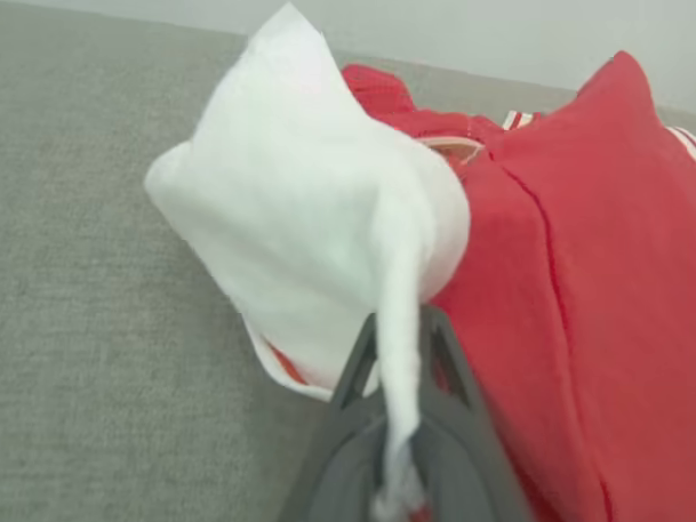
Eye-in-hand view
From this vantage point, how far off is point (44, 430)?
14.8 cm.

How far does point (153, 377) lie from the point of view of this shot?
16.4 cm.

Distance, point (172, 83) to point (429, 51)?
37.7 cm.

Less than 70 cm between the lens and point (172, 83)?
Yes.

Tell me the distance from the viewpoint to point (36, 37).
32.4 cm.

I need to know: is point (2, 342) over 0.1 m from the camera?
Yes.

